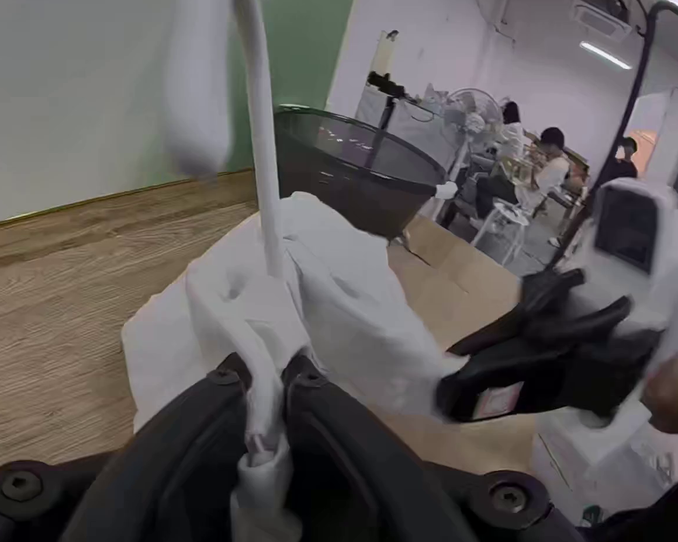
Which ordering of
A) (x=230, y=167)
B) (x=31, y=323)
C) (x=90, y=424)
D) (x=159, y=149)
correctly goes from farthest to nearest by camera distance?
1. (x=230, y=167)
2. (x=159, y=149)
3. (x=31, y=323)
4. (x=90, y=424)

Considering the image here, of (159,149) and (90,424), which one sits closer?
(90,424)

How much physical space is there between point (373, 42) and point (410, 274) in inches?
75.49

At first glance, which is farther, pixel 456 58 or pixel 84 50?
pixel 456 58

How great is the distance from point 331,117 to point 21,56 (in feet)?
2.127

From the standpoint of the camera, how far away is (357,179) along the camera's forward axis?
1.540ft

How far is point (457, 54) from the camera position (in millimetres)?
5040

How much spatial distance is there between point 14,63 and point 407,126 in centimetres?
241.0

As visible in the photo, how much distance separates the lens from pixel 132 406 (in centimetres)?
24.1

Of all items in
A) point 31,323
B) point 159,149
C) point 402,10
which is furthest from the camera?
point 402,10

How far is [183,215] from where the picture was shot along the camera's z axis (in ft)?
1.559

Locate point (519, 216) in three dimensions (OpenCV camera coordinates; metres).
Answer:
(1.388, -0.353, 2.308)

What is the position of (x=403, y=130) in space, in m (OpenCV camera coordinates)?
(0.507, -1.019, 2.310)

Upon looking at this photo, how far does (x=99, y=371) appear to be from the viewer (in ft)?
0.808

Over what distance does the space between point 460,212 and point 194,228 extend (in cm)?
302.6

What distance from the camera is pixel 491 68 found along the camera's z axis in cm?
613.4

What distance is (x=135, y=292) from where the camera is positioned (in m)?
0.332

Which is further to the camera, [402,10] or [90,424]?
[402,10]

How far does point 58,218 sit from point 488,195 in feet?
9.971

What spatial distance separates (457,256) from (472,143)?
1411 millimetres

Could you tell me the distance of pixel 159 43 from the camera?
0.348 m

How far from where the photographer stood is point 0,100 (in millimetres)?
207

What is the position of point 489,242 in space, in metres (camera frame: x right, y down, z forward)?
(1.325, -0.207, 2.763)
